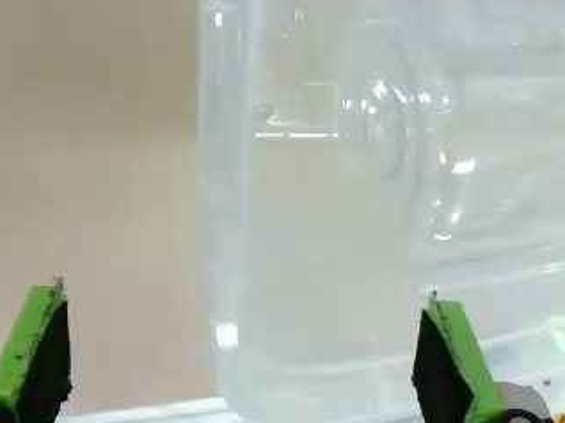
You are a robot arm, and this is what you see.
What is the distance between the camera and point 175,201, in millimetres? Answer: about 335 millimetres
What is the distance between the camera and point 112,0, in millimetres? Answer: about 265 millimetres
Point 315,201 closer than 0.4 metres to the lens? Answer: yep
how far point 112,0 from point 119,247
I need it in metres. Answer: about 0.136 metres
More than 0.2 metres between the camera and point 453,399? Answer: nope
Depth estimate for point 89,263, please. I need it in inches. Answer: about 13.4 inches
